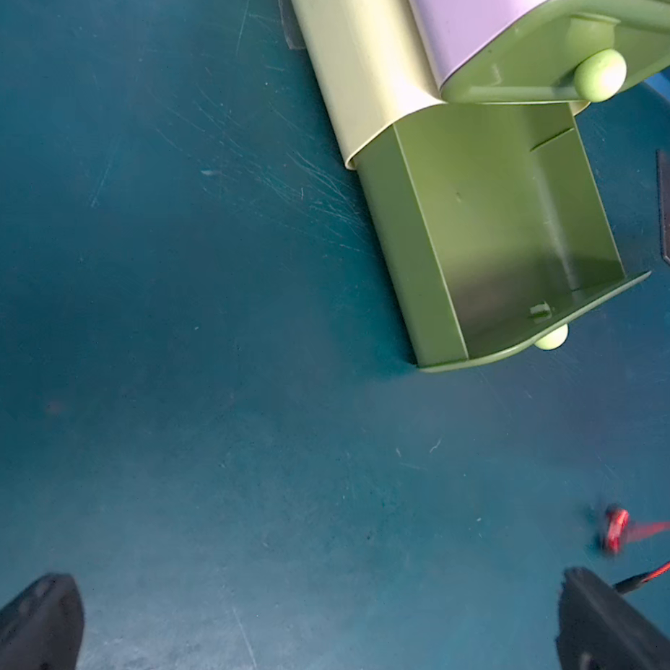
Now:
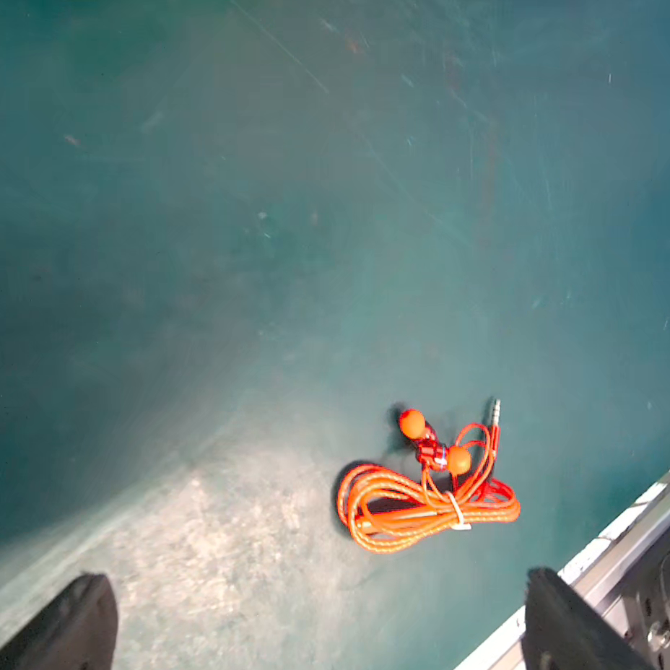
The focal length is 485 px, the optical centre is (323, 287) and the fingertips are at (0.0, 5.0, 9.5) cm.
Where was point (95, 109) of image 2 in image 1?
[414, 436]
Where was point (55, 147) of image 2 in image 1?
[390, 455]
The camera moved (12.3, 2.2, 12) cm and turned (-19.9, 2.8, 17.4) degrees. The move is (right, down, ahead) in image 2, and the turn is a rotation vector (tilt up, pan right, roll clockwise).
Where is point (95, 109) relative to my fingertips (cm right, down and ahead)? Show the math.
Same point in image 1: (414, 436)
Lens distortion: small
Without the rotation = (414, 436) rotated by (19.9, -2.8, -17.4) degrees = (401, 236)
Parallax in x = 401 - 95 = 306 px
Pixels from centre = 401 - 323 = 78 px
Depth = (focal length · move right - pixels from centre · move ahead) / parallax = (485 · 12.3 - 78 · 12) / 306 = (5965.5 - 936) / 306 = 5029.5 / 306 = 16.4 cm
Right of the camera ≈ -7.7 cm
Down from the camera ≈ -5.7 cm
From the fingertips = (right, down, depth) - fingertips = (-7.7, -5.7, 16.4) - (0.0, 5.0, 9.5) = (-7.7, -10.7, 6.9) cm
Is that point where the fingertips would close? no
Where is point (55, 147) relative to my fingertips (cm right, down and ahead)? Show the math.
Same point in image 1: (390, 455)
Lens distortion: small
Without the rotation = (390, 455) rotated by (19.9, -2.8, -17.4) degrees = (383, 260)
Parallax in x = 383 - 55 = 328 px
Pixels from centre = 383 - 323 = 60 px
Depth = (focal length · move right - pixels from centre · move ahead) / parallax = (485 · 12.3 - 60 · 12) / 328 = (5965.5 - 720) / 328 = 5245.5 / 328 = 16.0 cm
Right of the camera ≈ -8.8 cm
Down from the camera ≈ -4.3 cm
From the fingertips = (right, down, depth) - fingertips = (-8.8, -4.3, 16.0) - (0.0, 5.0, 9.5) = (-8.8, -9.3, 6.5) cm
Is that point where the fingertips would close? no
